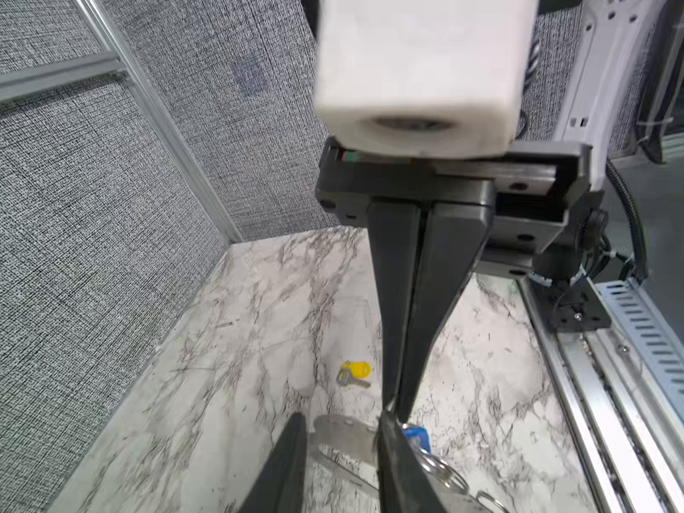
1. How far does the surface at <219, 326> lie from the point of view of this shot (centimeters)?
60.4cm
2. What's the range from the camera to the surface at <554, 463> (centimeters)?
28.7cm
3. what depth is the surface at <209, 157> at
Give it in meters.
0.780m
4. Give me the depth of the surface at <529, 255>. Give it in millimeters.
140mm
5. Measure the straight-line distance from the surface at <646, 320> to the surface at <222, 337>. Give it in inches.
26.1in
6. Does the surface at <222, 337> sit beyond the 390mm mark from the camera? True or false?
true
